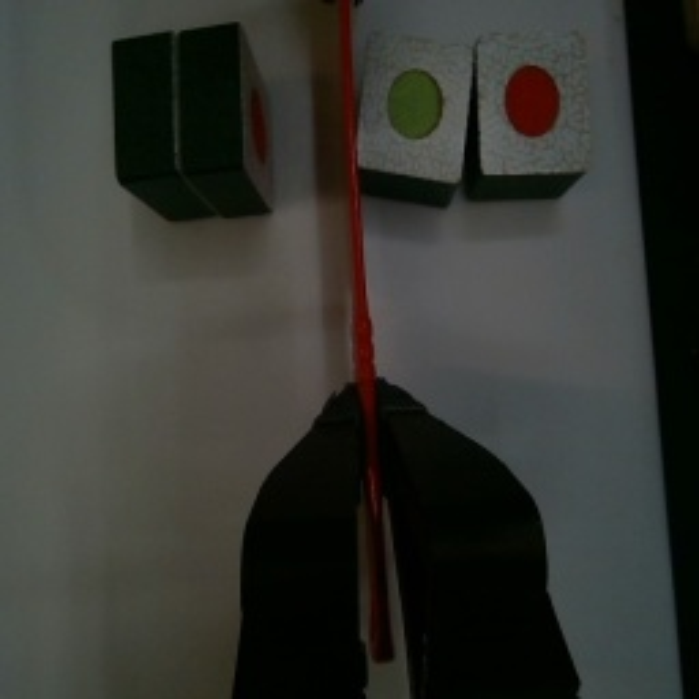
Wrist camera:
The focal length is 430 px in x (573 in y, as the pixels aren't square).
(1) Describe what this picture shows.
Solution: A black gripper holds a thin red object over a pale surface, with dark-sided, white-topped toy sushi pieces on either side of it.
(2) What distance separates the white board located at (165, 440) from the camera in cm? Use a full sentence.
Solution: Looking through the camera, the white board located at (165, 440) is about 14.3 cm away.
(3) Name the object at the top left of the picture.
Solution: A pair of dark toy sushi rolls
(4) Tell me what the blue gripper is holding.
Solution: The gripper is black; it holds a thin red object
